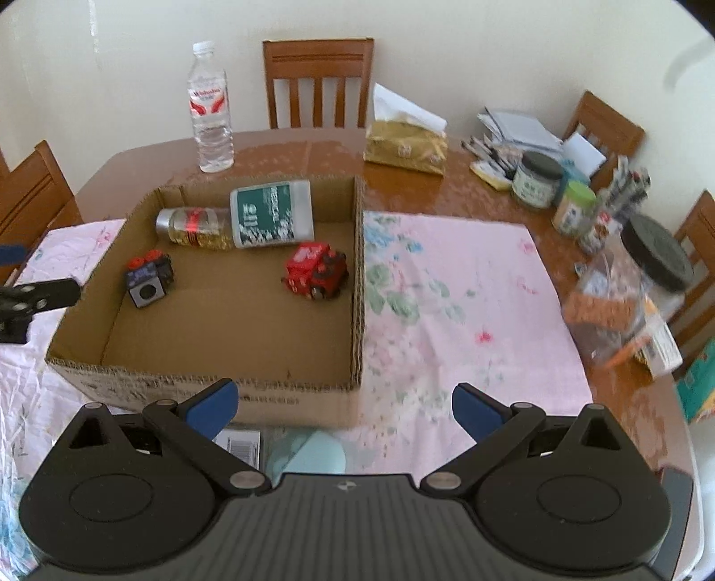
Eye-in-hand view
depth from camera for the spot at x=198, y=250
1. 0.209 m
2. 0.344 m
2
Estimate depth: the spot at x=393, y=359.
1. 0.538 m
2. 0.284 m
2
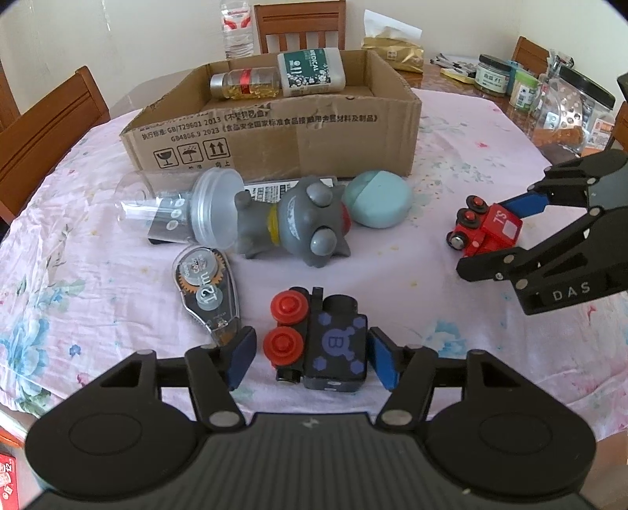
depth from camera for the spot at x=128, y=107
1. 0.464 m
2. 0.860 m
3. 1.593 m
1
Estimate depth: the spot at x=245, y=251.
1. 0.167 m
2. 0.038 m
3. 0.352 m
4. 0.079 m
1
